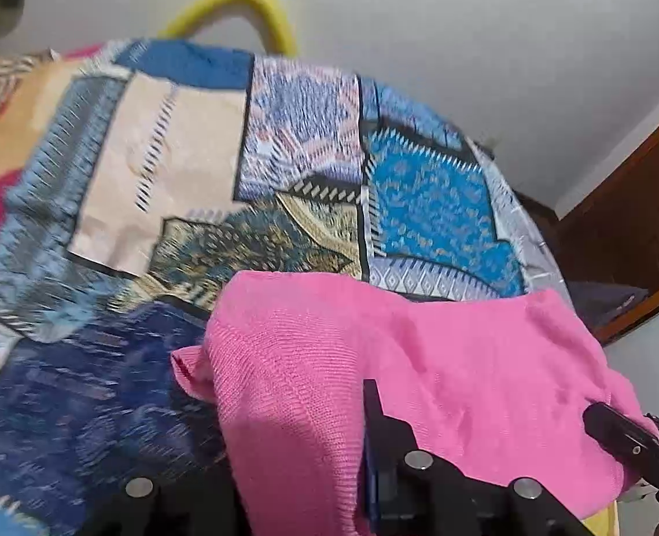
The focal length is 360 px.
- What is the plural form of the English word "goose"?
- The plural of "goose" is "geese".
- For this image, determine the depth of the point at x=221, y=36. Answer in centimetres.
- 102.0 cm.
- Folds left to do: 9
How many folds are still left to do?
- There are 9 folds left to do.
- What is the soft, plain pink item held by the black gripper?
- A piece of knitted cloth
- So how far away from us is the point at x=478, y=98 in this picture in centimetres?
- 136.5 cm.
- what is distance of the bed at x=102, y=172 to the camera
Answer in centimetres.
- 32.2 cm.
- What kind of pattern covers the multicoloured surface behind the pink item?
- A patchwork-style print
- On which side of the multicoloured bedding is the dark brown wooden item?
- On the right
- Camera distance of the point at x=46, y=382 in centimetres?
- 17.4 cm.
